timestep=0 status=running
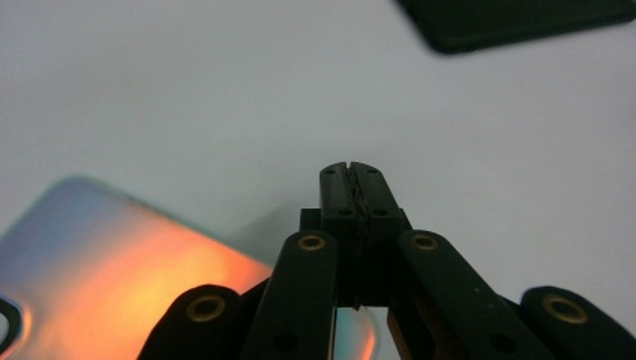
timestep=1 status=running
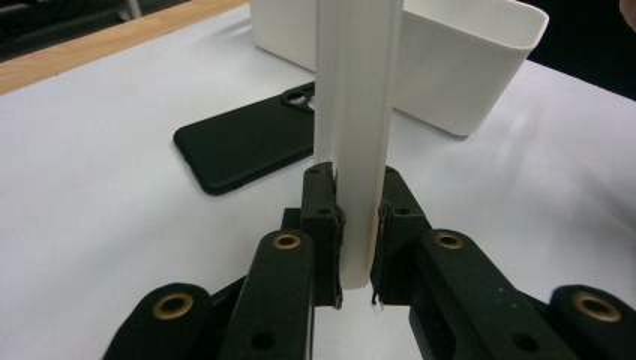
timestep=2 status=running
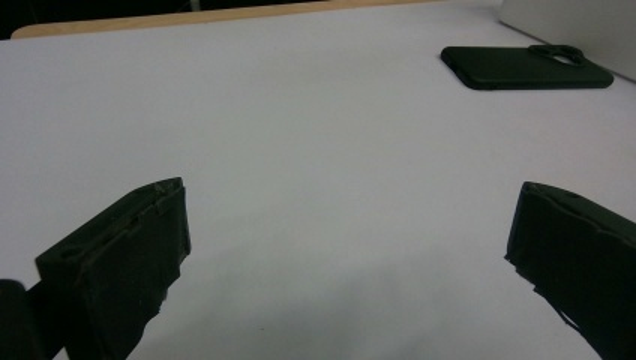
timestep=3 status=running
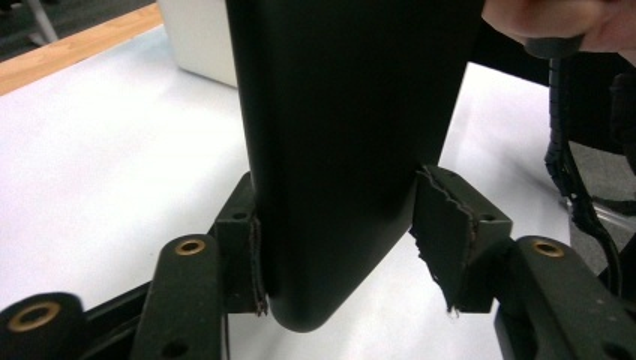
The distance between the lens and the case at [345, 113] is 7.3 cm.
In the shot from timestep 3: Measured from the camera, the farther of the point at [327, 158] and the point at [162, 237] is the point at [162, 237].
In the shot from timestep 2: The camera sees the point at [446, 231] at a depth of 18.7 cm.
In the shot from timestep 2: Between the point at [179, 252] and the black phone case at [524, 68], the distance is 37.3 cm.
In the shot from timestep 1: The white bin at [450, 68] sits 26.2 cm from the camera.
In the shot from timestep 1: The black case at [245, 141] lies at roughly 26.5 cm from the camera.
